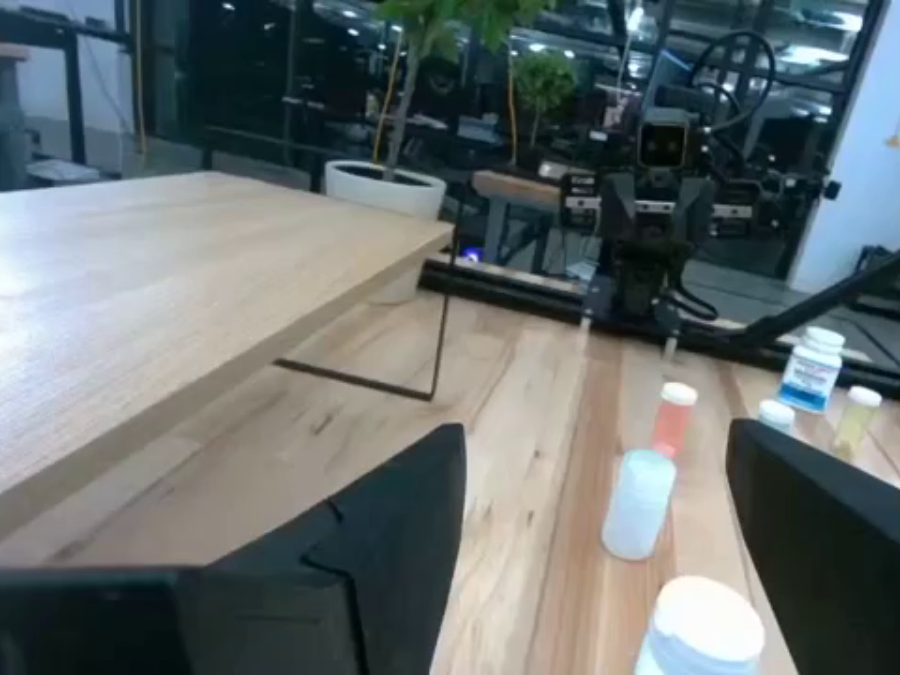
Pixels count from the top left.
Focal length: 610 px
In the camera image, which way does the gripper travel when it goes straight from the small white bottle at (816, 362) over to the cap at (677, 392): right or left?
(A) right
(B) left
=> (B)
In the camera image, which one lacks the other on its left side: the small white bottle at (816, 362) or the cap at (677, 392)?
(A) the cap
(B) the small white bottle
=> (A)
